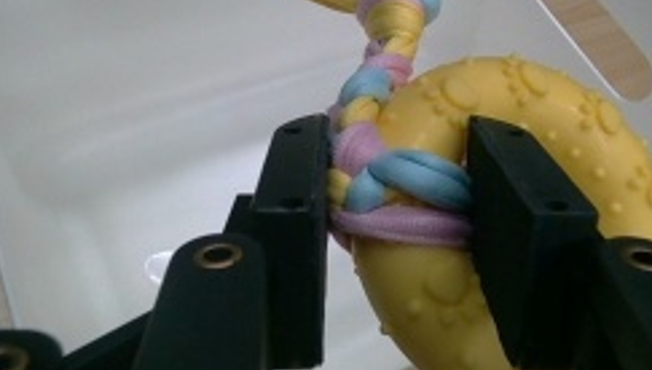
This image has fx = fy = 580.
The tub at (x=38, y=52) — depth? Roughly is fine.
Its depth is about 23 centimeters.
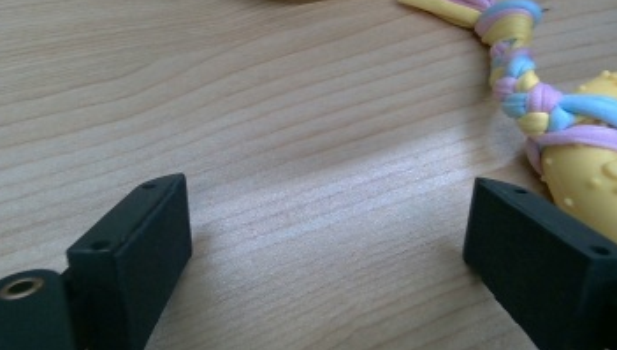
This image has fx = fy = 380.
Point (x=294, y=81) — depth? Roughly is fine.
Its depth is about 13 centimeters.
